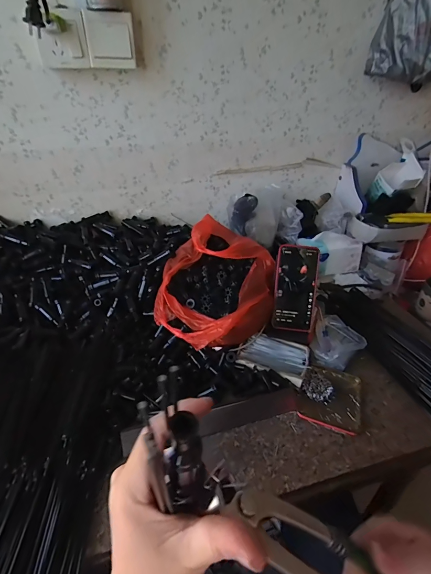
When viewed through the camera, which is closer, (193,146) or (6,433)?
(6,433)

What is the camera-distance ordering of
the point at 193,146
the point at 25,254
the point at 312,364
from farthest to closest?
1. the point at 193,146
2. the point at 25,254
3. the point at 312,364

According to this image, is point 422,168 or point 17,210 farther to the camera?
point 422,168

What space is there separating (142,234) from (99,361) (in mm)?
342

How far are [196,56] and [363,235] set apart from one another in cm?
59.6

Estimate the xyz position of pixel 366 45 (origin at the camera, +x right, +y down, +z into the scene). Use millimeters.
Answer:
(366, -587, 759)

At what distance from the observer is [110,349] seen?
56.9 cm

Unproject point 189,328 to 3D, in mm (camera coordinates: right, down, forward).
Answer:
(-48, 76, 575)

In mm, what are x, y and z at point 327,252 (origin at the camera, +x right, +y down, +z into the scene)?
(289, -90, 807)

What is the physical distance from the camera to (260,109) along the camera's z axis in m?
0.778

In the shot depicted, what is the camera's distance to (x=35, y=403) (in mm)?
484

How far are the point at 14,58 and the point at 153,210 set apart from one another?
1.308ft

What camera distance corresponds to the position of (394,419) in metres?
0.530

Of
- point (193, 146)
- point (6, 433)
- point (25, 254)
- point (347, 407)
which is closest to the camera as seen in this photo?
point (6, 433)

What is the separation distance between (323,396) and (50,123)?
0.776 metres

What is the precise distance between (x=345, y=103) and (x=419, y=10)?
213 mm

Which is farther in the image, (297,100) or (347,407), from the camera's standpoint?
(297,100)

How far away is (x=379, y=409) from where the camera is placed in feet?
1.794

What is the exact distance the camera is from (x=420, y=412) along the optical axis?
537 millimetres

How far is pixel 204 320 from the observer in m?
0.569

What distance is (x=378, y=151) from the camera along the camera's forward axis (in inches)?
36.19

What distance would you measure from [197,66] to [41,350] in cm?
66.9

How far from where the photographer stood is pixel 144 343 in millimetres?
591
